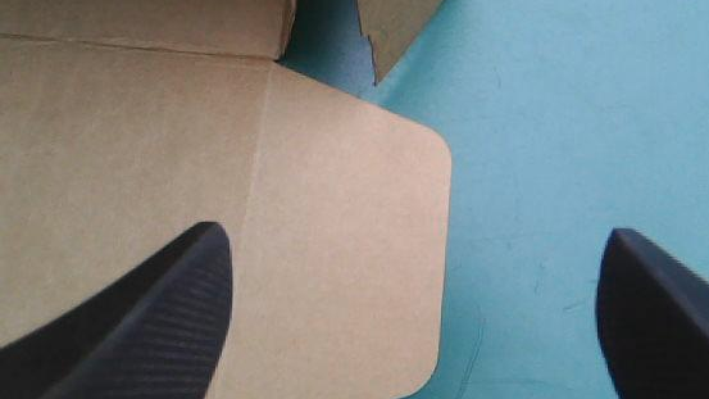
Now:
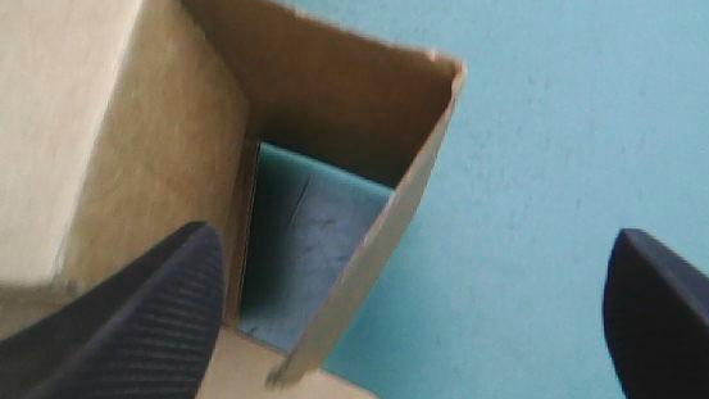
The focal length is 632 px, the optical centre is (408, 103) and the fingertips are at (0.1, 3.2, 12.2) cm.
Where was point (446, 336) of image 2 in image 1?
[508, 78]
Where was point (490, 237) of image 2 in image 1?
out of view
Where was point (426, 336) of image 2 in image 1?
[487, 79]
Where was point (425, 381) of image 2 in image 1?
[487, 119]
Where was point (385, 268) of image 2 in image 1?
[443, 17]
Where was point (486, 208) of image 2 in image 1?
out of view
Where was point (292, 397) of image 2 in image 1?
[352, 129]
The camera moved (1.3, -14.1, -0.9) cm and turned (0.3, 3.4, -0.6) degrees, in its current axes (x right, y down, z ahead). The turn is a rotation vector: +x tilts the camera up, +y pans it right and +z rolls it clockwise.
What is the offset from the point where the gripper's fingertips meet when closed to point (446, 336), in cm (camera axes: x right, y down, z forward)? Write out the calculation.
In image 1: (508, 78)
Lens distortion: small
With the camera's turn undone = (508, 78) rotated by (-0.3, -3.4, 0.6) degrees = (470, 82)
Shift in y = 82 − 336 = -254 px
Pixels from centre = 82 − 103 = -21 px
Depth = (focal length × move down − pixels from centre × move ahead) ÷ shift = (632 × (-14.1) − (-21) × (-0.9)) ÷ (-254) = (-8911.2 − 18.9) ÷ (-254) = -8930.1 ÷ (-254) = 35.2 cm
Right of the camera = (x − centre x) × depth ÷ focal length = (446 − 408) × 35.2 ÷ 632 = 2.1 cm
Down from the camera = (y − centre y) × depth ÷ focal length = (336 − 103) × 35.2 ÷ 632 = 13.0 cm
From the fingertips = (right, down, depth) − fingertips = (2.1, 13.0, 35.2) − (0.1, 3.2, 12.2) = (2.0, 9.8, 23.0) cm
If I closed now, would that point be between the fingertips? no
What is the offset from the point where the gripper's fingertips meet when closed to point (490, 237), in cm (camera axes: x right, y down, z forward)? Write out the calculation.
In image 1: out of view, so can't triangulate
Depth by eye ≈ 37.2 cm
Right of the camera = (x − centre x) × depth ÷ focal length = (490 − 408) × 37.2 ÷ 632 = 4.8 cm
Down from the camera = (y − centre y) × depth ÷ focal length = (237 − 103) × 37.2 ÷ 632 = 7.9 cm
From the fingertips = (right, down, depth) − fingertips = (4.8, 7.9, 37.2) − (0.1, 3.2, 12.2) = (4.7, 4.7, 25.0) cm
If I closed now, would that point be between the fingertips? no
